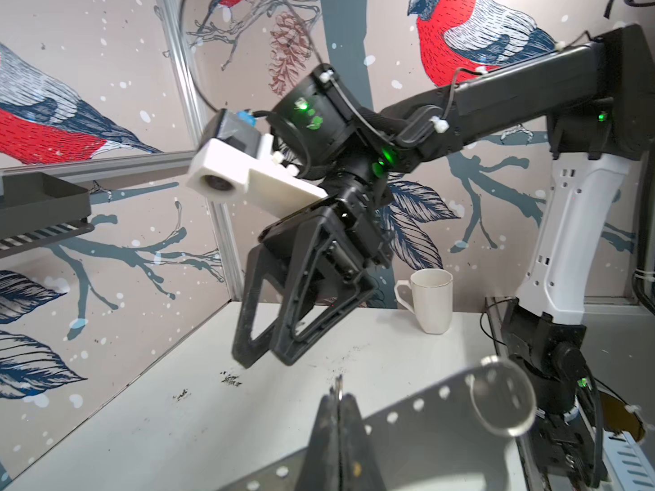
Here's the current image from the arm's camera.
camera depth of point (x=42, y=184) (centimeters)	51.1
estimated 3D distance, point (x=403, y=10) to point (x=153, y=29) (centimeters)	60.9
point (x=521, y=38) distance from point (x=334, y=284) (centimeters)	62.1
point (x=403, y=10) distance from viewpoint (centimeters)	58.7
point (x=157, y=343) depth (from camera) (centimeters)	75.9
